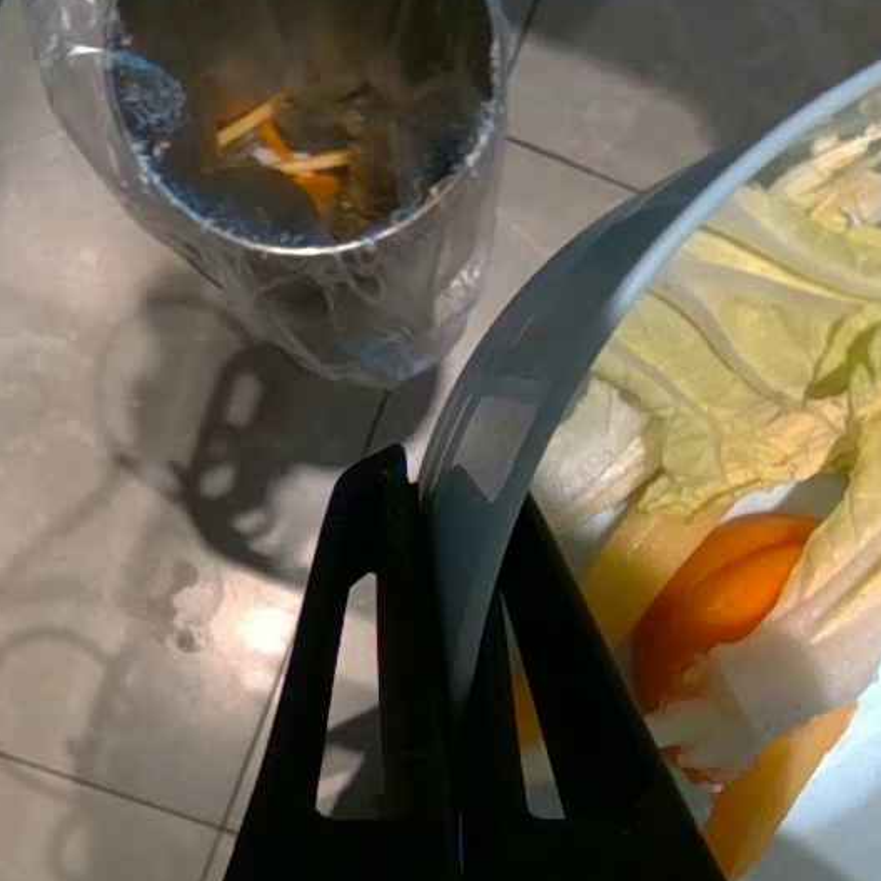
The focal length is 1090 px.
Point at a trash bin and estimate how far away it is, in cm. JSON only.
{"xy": [271, 62], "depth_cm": 69.0}
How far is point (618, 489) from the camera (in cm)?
11.8
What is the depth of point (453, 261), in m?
0.610
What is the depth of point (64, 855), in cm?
91.3
